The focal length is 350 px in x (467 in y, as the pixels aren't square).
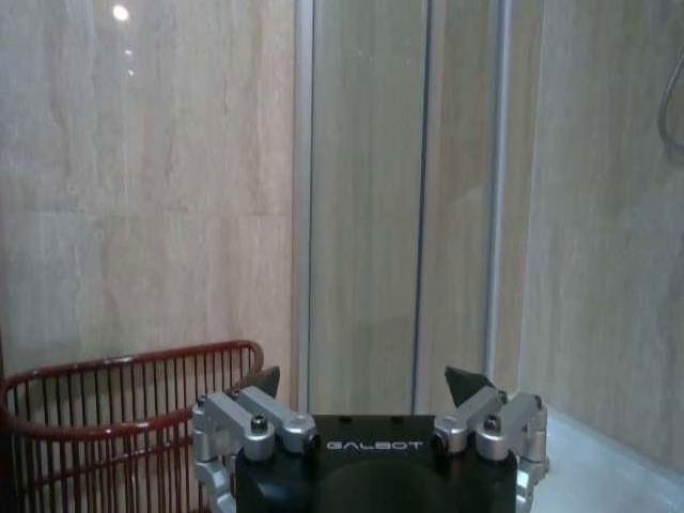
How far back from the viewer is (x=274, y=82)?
2.385ft

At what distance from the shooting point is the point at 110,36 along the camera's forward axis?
59.2 centimetres

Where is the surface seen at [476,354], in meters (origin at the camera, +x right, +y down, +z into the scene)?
(0.151, 0.082, 0.408)

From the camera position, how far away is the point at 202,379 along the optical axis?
714mm

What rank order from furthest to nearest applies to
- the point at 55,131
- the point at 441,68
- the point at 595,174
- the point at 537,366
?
the point at 537,366 → the point at 595,174 → the point at 55,131 → the point at 441,68

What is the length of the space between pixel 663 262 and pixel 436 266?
0.768 m

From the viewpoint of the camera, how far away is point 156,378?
67.3 centimetres

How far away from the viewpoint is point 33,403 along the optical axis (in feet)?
1.912

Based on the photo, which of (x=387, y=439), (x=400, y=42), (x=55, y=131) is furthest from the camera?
(x=55, y=131)

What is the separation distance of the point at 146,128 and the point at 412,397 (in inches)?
22.58

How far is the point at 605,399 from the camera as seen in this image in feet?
3.089

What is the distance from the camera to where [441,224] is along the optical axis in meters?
0.432

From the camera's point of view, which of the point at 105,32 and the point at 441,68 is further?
the point at 105,32

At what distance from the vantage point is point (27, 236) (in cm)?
56.9

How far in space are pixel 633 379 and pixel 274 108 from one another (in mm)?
1013

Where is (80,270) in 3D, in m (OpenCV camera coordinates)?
(-0.465, 0.014, 0.606)

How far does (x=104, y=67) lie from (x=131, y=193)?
0.162 metres

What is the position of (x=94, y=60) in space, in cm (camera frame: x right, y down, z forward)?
(-42.6, -25.3, 58.6)

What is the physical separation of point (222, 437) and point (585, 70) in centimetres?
120.4

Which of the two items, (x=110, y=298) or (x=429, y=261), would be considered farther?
(x=110, y=298)

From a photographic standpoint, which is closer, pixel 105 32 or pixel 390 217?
pixel 390 217

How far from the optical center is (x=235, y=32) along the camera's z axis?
2.242 ft

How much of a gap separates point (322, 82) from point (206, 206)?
30.1 centimetres
